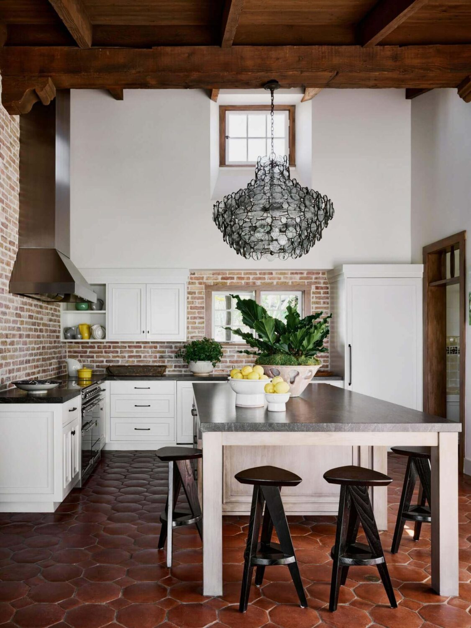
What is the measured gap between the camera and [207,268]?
7.27 meters

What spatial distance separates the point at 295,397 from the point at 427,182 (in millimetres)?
3980

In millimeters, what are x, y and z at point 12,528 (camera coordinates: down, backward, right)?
(1580, -4027, -1644)

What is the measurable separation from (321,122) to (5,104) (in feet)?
13.5

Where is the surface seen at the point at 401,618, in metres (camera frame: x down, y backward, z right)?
(1.49, -2.68, 0.81)

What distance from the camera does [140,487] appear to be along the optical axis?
5.07 m

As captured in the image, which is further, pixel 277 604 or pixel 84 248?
pixel 84 248

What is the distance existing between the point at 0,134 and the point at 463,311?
485 centimetres

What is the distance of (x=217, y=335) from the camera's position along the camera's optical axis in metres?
7.60

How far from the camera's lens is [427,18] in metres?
4.28

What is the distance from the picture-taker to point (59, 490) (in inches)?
173

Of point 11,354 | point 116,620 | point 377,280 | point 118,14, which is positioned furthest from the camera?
point 377,280

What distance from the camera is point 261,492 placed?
2902 mm

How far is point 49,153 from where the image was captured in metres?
5.52

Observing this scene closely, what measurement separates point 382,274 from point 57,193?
12.8 feet

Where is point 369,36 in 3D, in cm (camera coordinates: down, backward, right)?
(-219, -431, 105)

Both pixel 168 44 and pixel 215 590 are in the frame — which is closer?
pixel 215 590

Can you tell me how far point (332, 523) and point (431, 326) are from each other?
11.2 feet

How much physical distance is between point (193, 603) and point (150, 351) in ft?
15.8

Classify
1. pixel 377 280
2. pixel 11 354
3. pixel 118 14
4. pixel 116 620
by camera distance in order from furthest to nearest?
1. pixel 377 280
2. pixel 11 354
3. pixel 118 14
4. pixel 116 620

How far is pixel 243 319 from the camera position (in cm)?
420

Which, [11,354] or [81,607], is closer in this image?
[81,607]

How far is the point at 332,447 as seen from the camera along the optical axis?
4.04 meters
